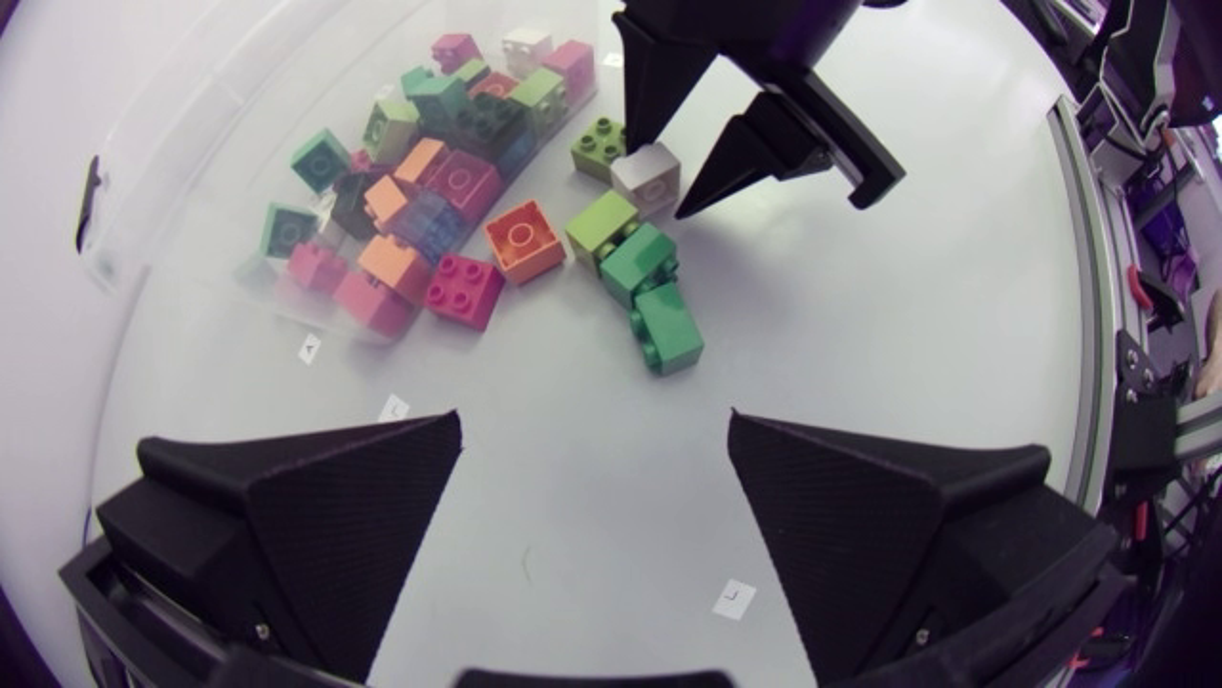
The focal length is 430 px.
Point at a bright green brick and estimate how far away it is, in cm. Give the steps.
Position in the image: (604, 222)
Endpoints: (582, 211), (617, 243)
Apparent span = √((617 − 582)² + (243 − 211)²) = 47 px
Real span ≈ 2.3 cm
Depth = focal length × real span ÷ apparent span = 430 × 2.3 ÷ 47 = 21.0 cm
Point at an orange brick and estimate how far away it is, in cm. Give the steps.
Position in the image: (527, 249)
Endpoints: (496, 257), (550, 228)
Apparent span = √((550 − 496)² + (257 − 228)²) = 61 px
Real span ≈ 3.2 cm
Depth = focal length × real span ÷ apparent span = 430 × 3.2 ÷ 61 = 22.6 cm
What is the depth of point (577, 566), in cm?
17.7
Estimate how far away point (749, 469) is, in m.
0.092
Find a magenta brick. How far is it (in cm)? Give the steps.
Position in the image: (464, 287)
Endpoints: (452, 320), (476, 260)
Apparent span = √((476 − 452)² + (320 − 260)²) = 65 px
Real span ≈ 3.3 cm
Depth = focal length × real span ÷ apparent span = 430 × 3.3 ÷ 65 = 21.8 cm
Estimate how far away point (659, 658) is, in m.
0.156
